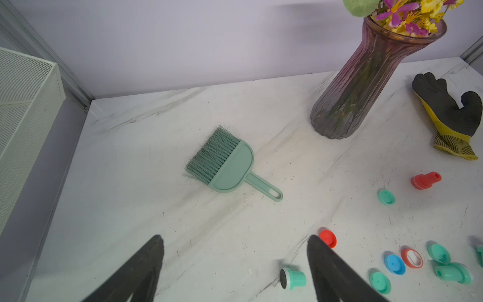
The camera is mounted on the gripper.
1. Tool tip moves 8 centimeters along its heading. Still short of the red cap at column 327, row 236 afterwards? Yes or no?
Yes
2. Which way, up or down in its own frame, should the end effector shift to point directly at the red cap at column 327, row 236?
Down
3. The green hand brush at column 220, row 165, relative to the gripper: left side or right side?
Left
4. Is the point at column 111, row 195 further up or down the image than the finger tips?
Up
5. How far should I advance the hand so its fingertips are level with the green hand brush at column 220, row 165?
Approx. 0.238 meters
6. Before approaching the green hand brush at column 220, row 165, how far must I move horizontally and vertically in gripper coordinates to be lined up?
Left: 0.036 meters, down: 0.099 meters
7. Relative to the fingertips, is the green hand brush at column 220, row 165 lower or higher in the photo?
Higher
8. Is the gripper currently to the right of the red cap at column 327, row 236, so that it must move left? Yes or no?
No
